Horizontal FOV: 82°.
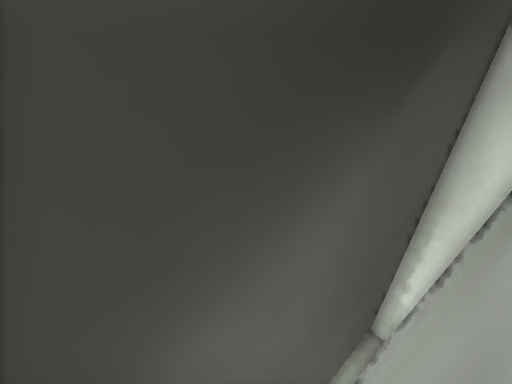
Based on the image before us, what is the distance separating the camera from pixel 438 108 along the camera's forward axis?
0.363 meters

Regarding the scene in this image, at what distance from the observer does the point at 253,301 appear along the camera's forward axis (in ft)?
0.874

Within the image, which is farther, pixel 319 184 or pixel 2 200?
pixel 319 184

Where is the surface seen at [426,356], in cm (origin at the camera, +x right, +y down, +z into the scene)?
(10.9, 10.6, 19.1)

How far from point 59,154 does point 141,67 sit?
0.037m

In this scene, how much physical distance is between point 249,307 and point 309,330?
12.37 inches

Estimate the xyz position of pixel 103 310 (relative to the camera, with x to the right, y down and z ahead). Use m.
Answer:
(-0.071, 0.055, 0.139)

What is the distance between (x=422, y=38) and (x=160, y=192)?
0.753ft

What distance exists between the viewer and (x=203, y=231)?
161 mm

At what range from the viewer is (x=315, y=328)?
1.839ft

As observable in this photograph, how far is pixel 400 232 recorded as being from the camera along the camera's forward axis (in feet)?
2.256

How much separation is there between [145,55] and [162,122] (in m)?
0.024

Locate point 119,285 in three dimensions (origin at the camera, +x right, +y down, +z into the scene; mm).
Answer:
(-63, 43, 138)

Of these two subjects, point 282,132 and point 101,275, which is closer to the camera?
point 101,275

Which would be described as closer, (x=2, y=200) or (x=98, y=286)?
(x=2, y=200)

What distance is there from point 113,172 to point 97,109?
2.4 cm

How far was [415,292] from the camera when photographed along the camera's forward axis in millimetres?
1188

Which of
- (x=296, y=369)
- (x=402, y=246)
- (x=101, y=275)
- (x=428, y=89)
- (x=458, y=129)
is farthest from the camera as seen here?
(x=402, y=246)

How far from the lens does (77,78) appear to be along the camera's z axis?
84 mm

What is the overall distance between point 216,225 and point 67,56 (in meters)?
0.107

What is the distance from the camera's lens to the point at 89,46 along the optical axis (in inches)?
3.22

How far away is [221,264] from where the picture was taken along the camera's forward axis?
0.633ft

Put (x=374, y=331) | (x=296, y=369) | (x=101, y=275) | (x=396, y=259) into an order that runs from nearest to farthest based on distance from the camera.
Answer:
1. (x=101, y=275)
2. (x=296, y=369)
3. (x=396, y=259)
4. (x=374, y=331)
